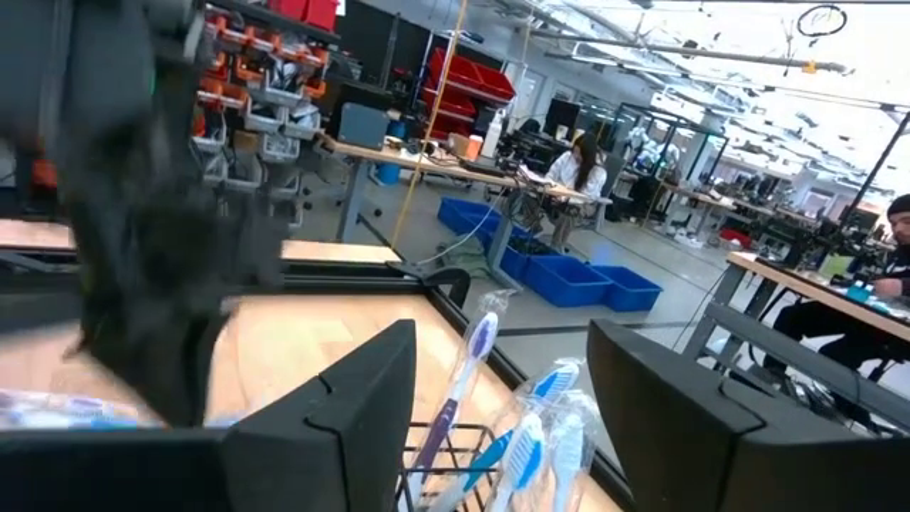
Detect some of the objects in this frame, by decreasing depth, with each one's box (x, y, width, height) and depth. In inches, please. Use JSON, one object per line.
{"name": "red plastic bin", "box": [475, 64, 41, 38], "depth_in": 191.8}
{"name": "blue plastic bin", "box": [437, 198, 62, 37], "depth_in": 145.7}
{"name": "blue plastic bin", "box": [592, 266, 71, 45], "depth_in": 130.5}
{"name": "blue plastic bin", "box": [523, 256, 90, 51], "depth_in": 123.3}
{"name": "wooden desk", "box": [320, 134, 270, 68], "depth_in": 100.4}
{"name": "wooden desk", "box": [727, 252, 183, 89], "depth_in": 89.3}
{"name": "wooden desk", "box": [0, 243, 620, 269], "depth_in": 19.8}
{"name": "blue toothbrush", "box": [429, 363, 151, 149], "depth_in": 10.6}

